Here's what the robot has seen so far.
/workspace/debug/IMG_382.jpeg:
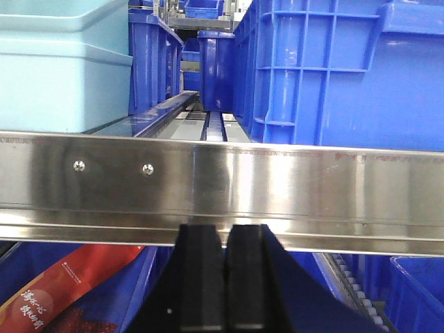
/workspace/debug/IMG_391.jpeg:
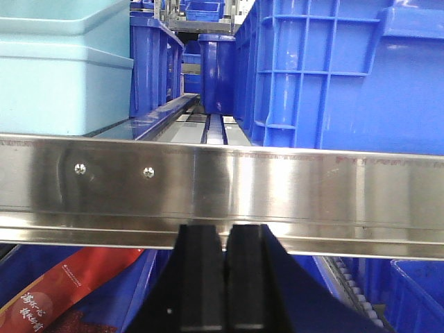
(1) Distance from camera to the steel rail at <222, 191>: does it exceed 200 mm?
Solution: Yes.
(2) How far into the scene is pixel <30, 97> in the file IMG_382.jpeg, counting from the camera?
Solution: 382 mm.
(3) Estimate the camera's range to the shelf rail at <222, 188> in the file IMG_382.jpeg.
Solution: 293 mm.
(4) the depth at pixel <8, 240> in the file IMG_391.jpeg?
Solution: 299 mm.
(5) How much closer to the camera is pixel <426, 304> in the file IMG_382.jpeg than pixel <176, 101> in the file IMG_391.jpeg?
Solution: 161 mm.
